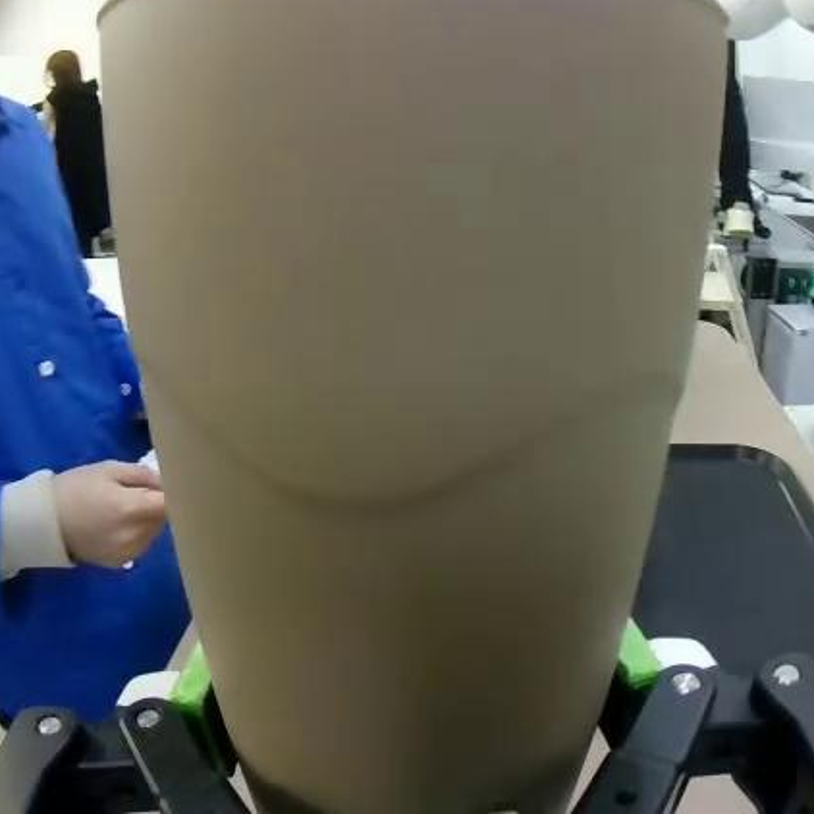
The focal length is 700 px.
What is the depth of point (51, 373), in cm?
57.9
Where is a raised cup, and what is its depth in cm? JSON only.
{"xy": [409, 332], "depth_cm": 6.0}
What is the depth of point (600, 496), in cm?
7.3
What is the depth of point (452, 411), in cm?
6.3
